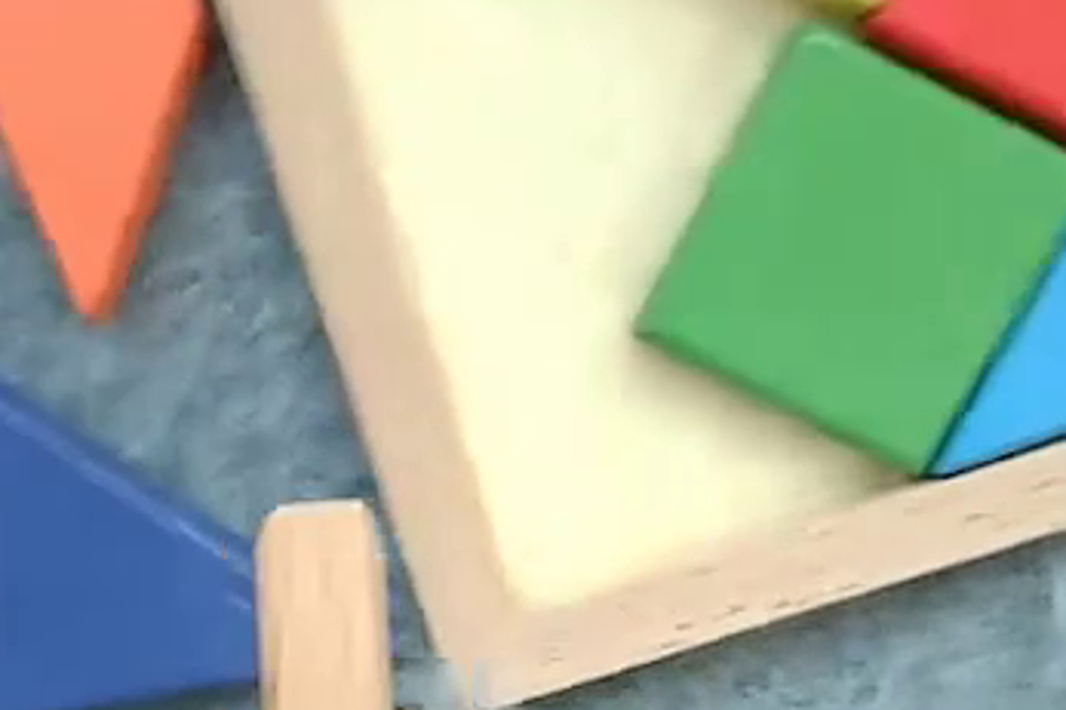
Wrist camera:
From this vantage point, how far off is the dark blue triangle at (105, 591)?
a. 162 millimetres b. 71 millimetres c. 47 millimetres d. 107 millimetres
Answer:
a
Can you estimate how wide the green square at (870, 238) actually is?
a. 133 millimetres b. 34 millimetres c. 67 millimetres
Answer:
b
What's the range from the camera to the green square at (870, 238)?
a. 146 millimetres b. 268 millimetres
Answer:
a
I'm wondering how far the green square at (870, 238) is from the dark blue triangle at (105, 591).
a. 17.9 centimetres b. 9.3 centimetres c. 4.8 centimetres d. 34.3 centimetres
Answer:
b
